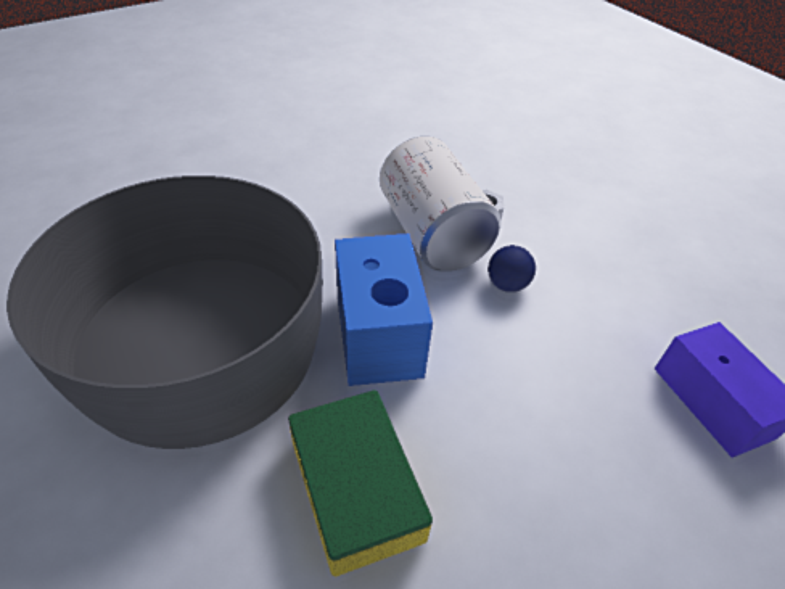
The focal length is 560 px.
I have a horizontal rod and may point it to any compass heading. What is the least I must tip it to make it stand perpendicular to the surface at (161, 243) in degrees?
9
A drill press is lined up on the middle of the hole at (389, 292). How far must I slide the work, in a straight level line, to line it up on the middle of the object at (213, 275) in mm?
146
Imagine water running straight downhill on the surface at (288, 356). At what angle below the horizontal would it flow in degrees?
86
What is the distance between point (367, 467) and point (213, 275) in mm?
231
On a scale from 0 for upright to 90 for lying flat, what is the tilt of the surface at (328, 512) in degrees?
90
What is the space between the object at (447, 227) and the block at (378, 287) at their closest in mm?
18
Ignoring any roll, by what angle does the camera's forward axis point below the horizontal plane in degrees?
46
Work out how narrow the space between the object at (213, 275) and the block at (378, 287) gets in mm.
12
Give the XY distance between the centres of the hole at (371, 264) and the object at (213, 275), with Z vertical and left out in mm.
136
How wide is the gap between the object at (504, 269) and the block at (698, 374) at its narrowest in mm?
112
